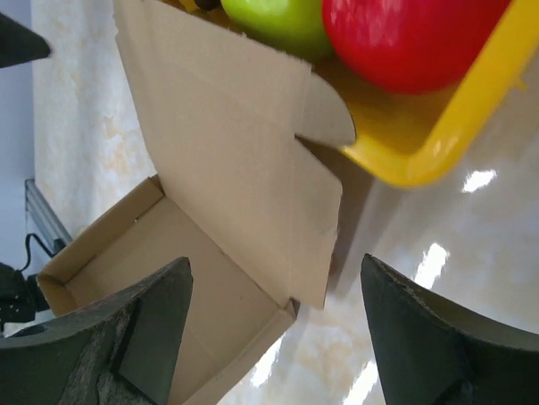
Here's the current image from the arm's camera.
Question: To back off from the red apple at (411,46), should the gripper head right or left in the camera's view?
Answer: left

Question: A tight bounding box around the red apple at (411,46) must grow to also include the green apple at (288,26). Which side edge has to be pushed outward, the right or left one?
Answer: left

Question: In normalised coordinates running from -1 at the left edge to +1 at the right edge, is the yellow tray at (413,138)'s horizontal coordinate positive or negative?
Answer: positive

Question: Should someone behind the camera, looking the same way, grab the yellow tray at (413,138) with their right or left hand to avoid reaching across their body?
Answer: right

